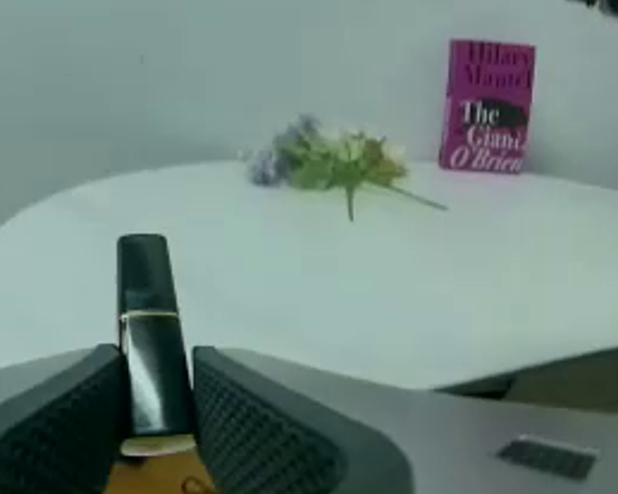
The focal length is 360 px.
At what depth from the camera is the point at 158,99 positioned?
0.650 m

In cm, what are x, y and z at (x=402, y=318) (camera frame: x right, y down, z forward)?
(8.1, 6.1, 33.6)

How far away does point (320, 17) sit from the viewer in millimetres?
615

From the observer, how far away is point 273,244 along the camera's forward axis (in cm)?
42.7

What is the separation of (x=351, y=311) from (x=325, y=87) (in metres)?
0.495

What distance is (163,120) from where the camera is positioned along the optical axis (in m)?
0.673

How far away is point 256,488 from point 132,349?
0.055m

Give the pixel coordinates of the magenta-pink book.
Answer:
[487, 106]

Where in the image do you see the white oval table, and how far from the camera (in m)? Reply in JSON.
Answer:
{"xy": [340, 273], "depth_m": 0.387}

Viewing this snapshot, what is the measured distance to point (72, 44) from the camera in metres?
0.562

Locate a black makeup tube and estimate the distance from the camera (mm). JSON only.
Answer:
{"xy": [149, 344], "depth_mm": 109}

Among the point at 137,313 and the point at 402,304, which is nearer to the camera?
the point at 137,313

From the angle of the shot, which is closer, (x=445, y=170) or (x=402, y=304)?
(x=402, y=304)

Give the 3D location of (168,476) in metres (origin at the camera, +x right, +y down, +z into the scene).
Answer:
(-0.135, 0.270, 0.371)

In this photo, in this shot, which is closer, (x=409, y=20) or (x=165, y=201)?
(x=165, y=201)

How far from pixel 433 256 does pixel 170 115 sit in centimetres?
55.2

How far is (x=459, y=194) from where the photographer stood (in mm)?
617

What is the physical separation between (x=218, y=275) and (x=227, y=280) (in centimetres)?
1.3

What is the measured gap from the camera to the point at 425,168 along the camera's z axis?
2.391ft

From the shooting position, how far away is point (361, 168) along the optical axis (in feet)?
2.051
